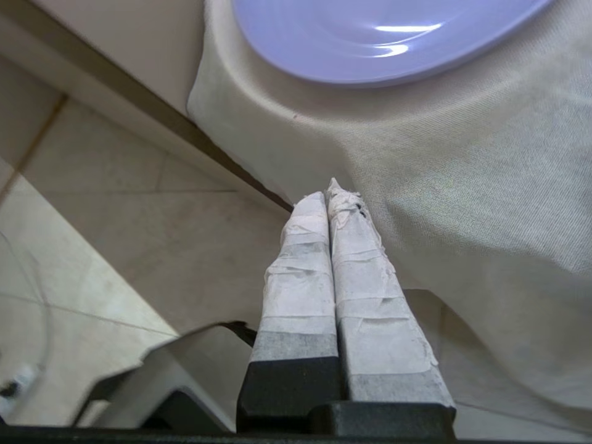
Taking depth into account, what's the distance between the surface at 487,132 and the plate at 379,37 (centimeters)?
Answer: 7.8 cm
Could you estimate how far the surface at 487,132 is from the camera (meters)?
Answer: 0.179 m
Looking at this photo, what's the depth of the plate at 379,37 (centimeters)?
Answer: 21.0 cm
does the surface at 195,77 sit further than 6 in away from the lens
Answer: yes
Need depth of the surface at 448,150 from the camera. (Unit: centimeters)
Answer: 18.8 cm
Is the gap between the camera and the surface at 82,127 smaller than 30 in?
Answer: no
